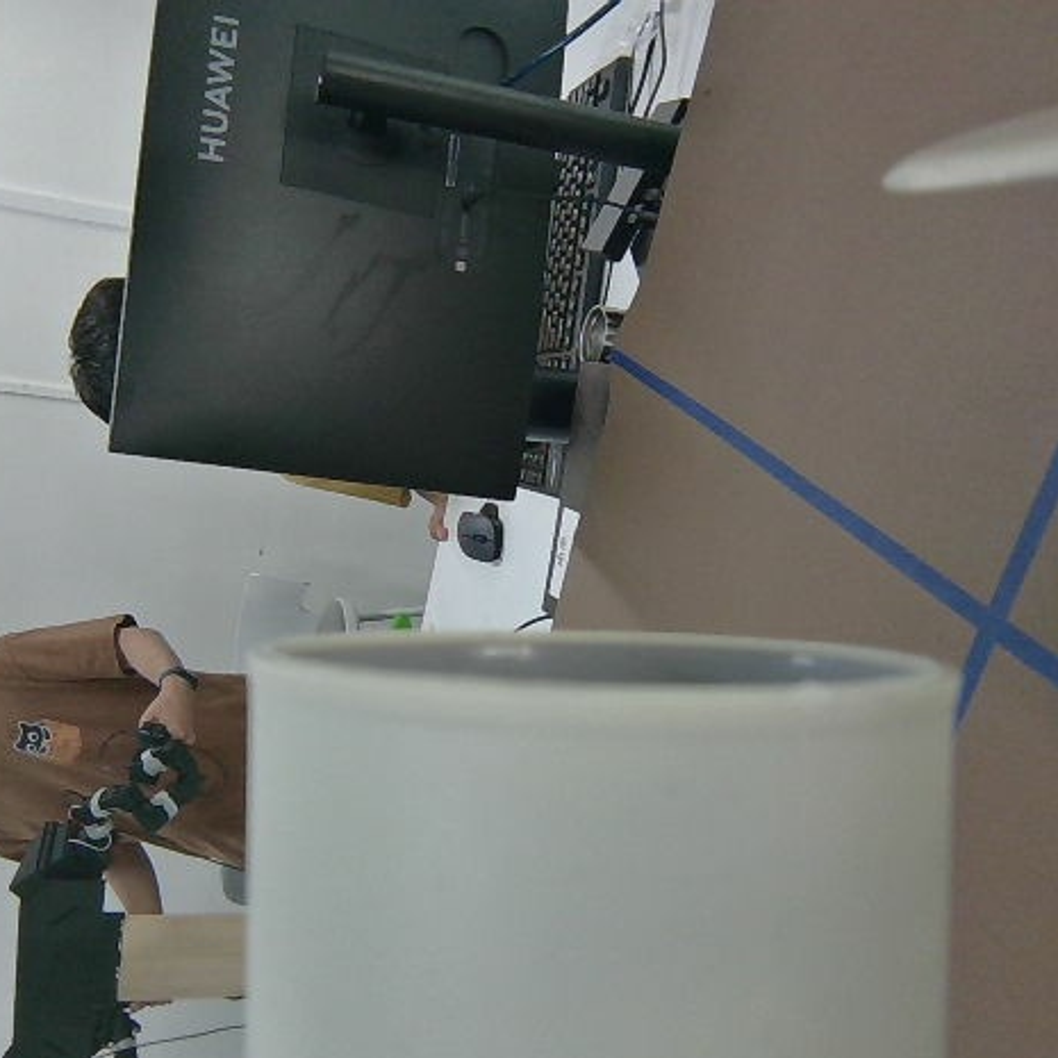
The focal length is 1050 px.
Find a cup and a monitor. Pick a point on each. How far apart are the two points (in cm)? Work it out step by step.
Cup: pixel (592, 865), depth ≈ 12.2 cm
Monitor: pixel (344, 228), depth ≈ 79.2 cm
Difference across the image ≈ 29.7 cm
Depth difference = 79.2 - 12.2 = 67.0 cm
Distance = sqrt(difference across the image^2 + depth difference^2) = sqrt(29.7^2 + 67.0^2) = 73.3 cm
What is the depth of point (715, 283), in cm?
64.3
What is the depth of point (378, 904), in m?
0.125
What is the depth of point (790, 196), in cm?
57.2
